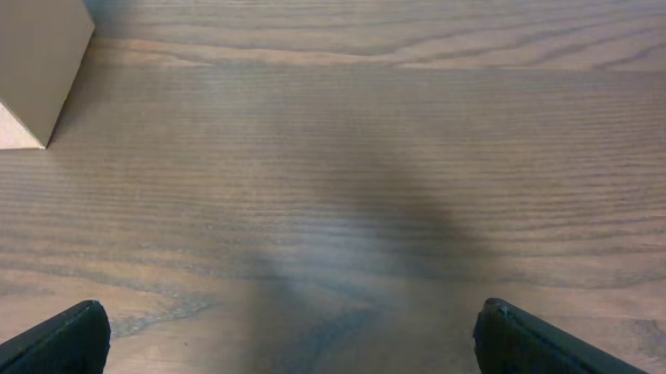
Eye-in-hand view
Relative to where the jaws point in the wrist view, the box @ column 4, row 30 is 2.6 inches up.
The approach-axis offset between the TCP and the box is 6.2 inches.
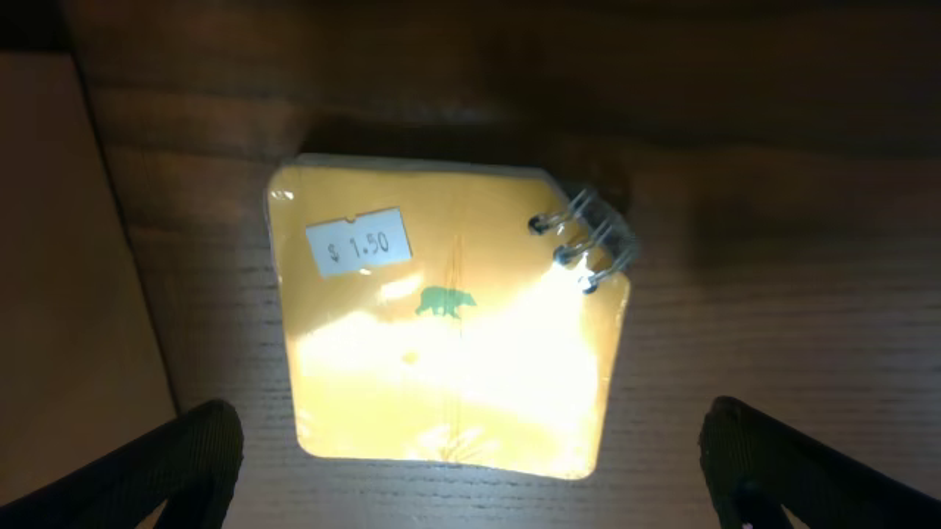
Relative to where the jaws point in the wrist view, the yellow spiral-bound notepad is 0.4 inches up.
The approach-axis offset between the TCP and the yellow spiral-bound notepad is 0.8 inches.
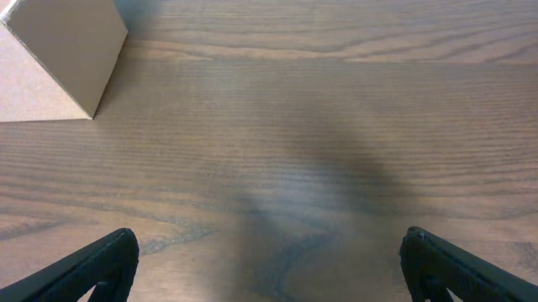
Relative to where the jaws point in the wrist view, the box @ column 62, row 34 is 2.6 inches up.
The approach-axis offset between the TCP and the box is 6.2 inches.
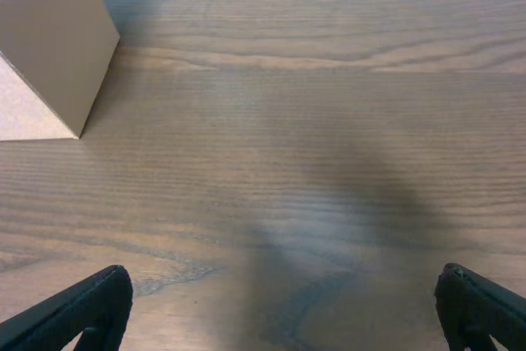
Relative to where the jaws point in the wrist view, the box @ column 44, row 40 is 2.6 inches up.
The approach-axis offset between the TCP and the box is 6.2 inches.
